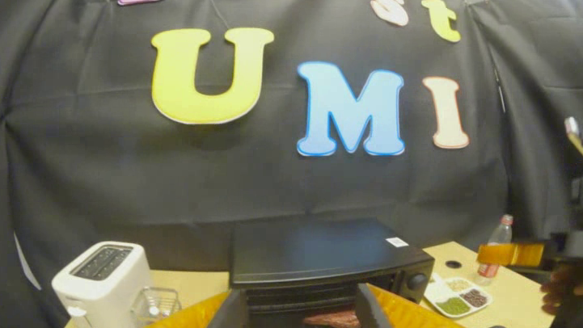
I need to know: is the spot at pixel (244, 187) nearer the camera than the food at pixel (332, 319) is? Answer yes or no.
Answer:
no
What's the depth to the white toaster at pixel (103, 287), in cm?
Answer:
roughly 28.3 cm
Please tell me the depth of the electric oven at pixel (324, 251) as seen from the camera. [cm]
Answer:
roughly 42.4 cm
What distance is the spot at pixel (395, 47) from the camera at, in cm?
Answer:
roughly 76.7 cm
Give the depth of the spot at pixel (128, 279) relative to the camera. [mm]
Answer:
roughly 357 mm
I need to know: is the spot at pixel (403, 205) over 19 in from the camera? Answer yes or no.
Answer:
yes
